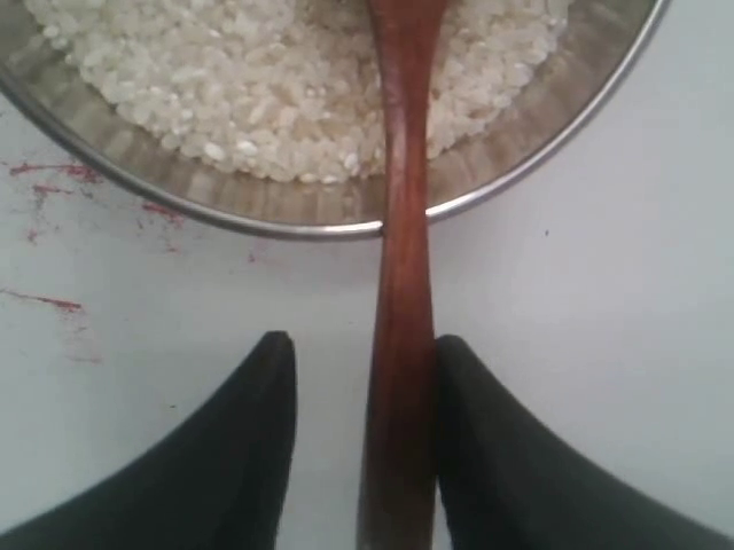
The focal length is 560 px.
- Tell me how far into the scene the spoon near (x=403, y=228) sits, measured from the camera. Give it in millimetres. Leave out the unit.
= 106
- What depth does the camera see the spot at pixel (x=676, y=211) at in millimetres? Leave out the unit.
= 207
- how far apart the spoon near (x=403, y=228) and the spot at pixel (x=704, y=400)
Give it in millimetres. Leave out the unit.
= 195
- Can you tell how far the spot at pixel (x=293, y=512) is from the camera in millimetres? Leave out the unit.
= 203
